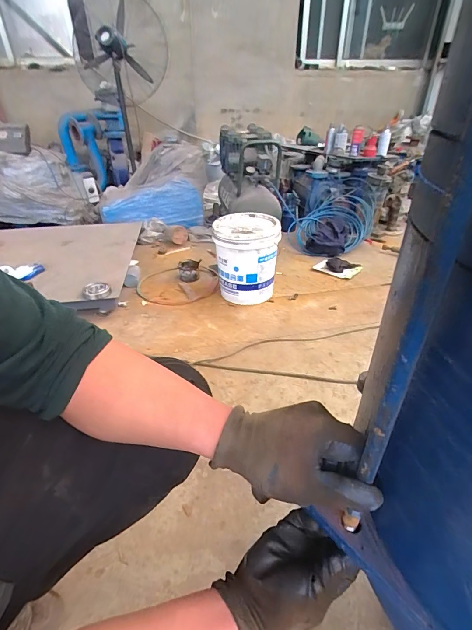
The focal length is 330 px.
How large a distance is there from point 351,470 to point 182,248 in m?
1.780

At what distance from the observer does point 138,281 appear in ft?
5.121

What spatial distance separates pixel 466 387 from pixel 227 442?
200mm

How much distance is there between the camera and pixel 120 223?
1965 millimetres

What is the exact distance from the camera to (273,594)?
319mm

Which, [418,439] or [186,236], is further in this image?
[186,236]

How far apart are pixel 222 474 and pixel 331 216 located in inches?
67.58

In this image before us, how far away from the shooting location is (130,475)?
0.388m

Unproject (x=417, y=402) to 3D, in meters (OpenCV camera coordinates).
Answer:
(0.130, 0.063, 0.235)

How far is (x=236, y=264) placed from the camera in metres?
1.335

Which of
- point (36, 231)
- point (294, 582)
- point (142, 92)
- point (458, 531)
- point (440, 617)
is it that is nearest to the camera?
point (458, 531)

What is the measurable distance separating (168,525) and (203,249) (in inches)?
57.61

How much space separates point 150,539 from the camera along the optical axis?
663 millimetres

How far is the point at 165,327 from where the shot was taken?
132.7 centimetres

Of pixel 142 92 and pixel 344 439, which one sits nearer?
pixel 344 439

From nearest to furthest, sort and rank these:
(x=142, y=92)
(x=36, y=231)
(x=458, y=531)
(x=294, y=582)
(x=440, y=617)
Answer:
1. (x=458, y=531)
2. (x=440, y=617)
3. (x=294, y=582)
4. (x=36, y=231)
5. (x=142, y=92)

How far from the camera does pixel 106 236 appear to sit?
1.802 meters

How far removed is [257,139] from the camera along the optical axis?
1.724 m

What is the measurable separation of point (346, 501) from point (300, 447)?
0.060m

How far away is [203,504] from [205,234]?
1.549m

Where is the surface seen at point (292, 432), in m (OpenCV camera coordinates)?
(0.050, 0.105, 0.290)

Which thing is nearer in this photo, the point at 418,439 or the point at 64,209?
the point at 418,439

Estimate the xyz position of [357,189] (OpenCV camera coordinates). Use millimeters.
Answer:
(729, -751, 2045)
